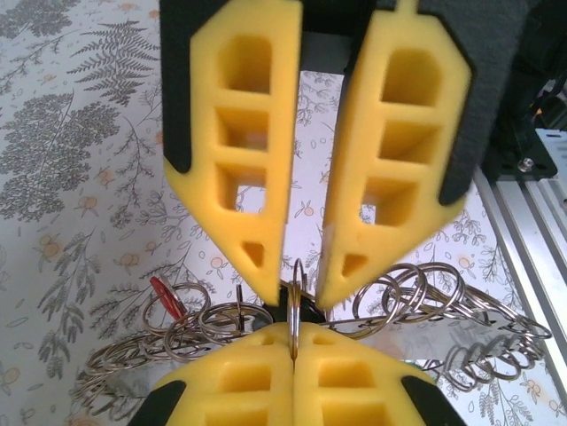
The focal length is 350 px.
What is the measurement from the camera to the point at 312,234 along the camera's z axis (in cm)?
29.0

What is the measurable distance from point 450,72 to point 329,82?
356 millimetres

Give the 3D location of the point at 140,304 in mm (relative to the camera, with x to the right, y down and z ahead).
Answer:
(-107, 67, 251)

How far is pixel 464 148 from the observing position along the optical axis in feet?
0.22

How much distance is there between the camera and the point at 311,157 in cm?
33.5

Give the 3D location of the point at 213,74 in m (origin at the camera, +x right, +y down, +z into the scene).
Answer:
(-0.014, -0.026, 0.064)

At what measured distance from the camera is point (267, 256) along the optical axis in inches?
2.89

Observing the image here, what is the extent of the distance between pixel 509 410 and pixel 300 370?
24.1cm

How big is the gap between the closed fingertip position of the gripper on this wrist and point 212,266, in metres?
0.19

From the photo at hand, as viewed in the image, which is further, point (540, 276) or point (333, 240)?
point (540, 276)

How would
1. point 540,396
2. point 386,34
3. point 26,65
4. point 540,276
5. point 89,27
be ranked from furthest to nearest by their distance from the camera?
point 89,27 > point 26,65 > point 540,276 > point 540,396 > point 386,34

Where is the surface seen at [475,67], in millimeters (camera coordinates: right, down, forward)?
(34, -27, 62)

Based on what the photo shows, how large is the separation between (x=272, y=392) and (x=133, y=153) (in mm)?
311

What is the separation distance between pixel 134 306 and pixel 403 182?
237 millimetres

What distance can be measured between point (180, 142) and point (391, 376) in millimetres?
60

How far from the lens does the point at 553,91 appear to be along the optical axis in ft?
1.30

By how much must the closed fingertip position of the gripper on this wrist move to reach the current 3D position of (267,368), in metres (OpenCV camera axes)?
(-0.006, -0.003, -0.023)

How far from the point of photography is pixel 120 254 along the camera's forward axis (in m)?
0.27

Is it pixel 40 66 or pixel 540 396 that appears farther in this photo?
pixel 40 66

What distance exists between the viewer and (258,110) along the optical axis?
0.215 feet

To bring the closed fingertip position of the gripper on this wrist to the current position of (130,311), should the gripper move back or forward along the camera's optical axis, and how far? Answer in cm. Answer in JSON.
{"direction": "forward", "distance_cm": 15.4}

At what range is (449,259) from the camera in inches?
11.24

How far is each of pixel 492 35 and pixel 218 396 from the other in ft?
0.26

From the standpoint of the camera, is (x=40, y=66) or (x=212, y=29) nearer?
(x=212, y=29)

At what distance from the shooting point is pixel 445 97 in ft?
0.21

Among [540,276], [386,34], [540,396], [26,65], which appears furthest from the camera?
[26,65]

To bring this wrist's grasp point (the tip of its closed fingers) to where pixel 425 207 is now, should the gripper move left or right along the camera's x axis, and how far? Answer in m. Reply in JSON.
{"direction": "right", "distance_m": 0.026}
